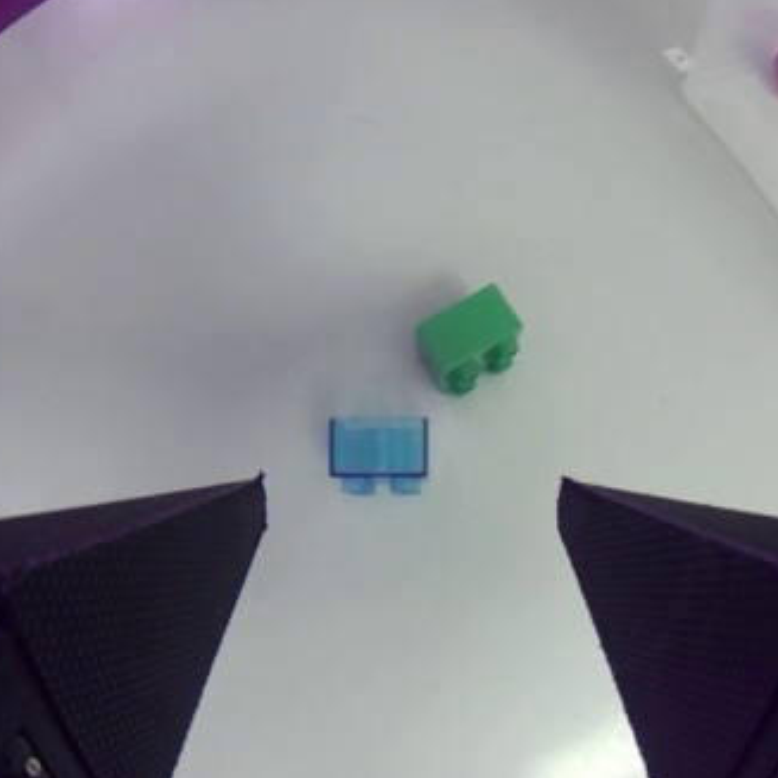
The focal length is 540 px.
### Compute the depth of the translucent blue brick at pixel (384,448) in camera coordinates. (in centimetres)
~17.0 cm

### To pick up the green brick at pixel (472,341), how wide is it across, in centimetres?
~3.5 cm

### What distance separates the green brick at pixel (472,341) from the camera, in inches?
~7.0 in

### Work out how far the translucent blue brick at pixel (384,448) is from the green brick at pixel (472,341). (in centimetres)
~4.5 cm

